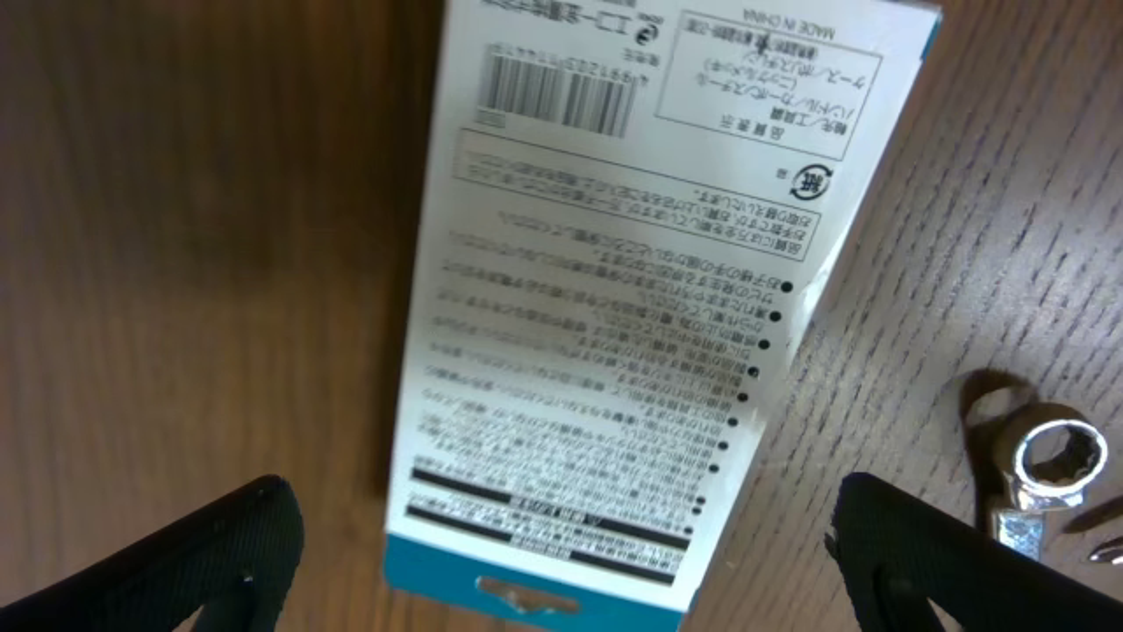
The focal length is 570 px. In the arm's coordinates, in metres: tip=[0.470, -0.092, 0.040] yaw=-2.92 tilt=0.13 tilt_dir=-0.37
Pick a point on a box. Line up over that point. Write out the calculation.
Box: pixel (664, 129)
Spot straight below the gripper: (571, 427)
Offset right in the picture ≈ 0.016 m
Offset up in the picture ≈ 0.062 m
Picture right, in the arm's axes = (cos(yaw), sin(yaw)) = (cos(-2.92), sin(-2.92)) = (-0.976, -0.220)
Picture up, in the arm's axes = (-sin(yaw), cos(yaw)) = (0.220, -0.976)
Move = offset right * picture right + offset up * picture up = 0.016 * (-0.976, -0.220) + 0.062 * (0.220, -0.976) = (-0.002, -0.064) m
Goal = tip + move = (0.470, -0.092) + (-0.002, -0.064) = (0.468, -0.156) m
Length of the move = sqrt((-0.002)^2 + (-0.064)^2) = 0.064 m
Already lined up (within 0.02 m)? 0.064 >= 0.02, so no
